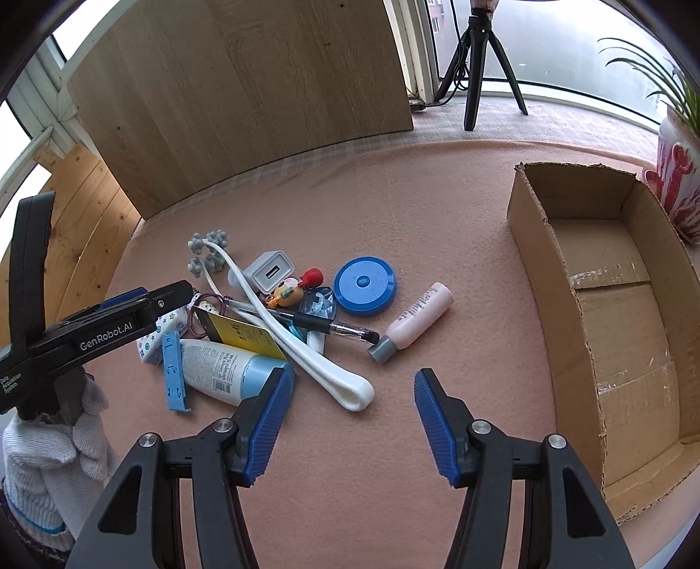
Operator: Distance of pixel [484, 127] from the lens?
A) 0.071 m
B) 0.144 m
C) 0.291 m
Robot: C) 0.291 m
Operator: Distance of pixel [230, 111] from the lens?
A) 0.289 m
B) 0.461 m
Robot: A) 0.289 m
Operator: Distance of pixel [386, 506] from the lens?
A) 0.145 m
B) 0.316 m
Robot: A) 0.145 m
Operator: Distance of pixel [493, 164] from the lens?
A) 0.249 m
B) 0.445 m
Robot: A) 0.249 m
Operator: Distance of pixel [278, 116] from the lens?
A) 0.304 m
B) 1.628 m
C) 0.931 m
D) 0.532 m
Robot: A) 0.304 m
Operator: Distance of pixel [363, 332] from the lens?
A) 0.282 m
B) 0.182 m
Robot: B) 0.182 m
